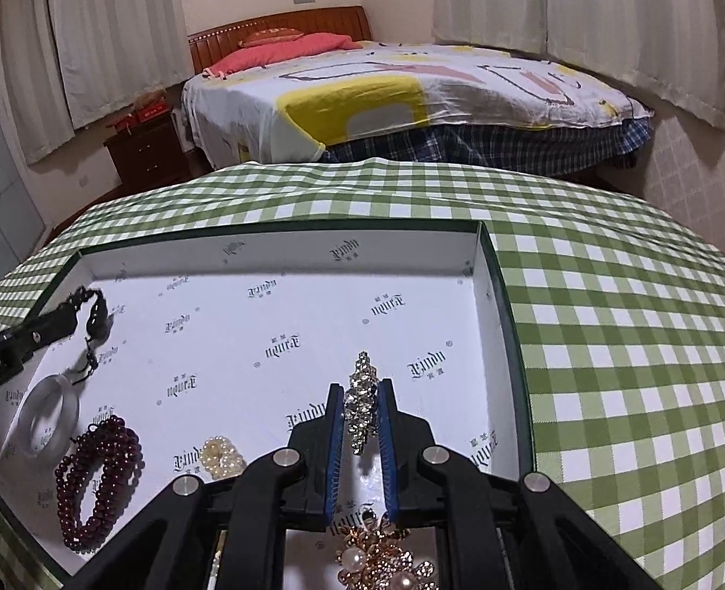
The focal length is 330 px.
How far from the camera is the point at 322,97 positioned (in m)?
0.37

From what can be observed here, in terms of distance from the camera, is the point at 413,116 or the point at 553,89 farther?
the point at 553,89

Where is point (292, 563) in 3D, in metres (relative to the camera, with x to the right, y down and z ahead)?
(-0.026, 0.097, 0.088)

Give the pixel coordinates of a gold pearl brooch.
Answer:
[386,578]

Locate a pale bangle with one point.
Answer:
[48, 417]

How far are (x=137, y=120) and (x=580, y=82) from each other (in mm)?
2241

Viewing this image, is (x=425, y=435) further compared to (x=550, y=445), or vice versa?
(x=550, y=445)

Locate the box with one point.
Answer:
(509, 363)

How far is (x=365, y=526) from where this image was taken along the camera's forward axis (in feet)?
0.30

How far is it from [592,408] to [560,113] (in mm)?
753

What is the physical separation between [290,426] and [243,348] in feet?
0.17

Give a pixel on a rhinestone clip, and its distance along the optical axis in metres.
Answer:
[361,401], 0.116 metres

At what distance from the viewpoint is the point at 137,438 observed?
12.4cm

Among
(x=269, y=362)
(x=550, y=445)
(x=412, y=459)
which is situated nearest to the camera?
(x=412, y=459)

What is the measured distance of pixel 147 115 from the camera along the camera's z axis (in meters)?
1.45

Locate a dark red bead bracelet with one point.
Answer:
(102, 476)

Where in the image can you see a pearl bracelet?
[219,457]

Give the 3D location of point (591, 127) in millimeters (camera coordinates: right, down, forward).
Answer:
(628, -469, 651)

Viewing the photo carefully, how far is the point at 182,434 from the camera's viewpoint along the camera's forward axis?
0.420 ft

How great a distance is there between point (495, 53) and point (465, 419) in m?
1.67

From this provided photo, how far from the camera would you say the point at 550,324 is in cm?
15.7

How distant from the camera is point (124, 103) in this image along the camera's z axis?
1450mm

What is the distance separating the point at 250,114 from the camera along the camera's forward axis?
0.43 m
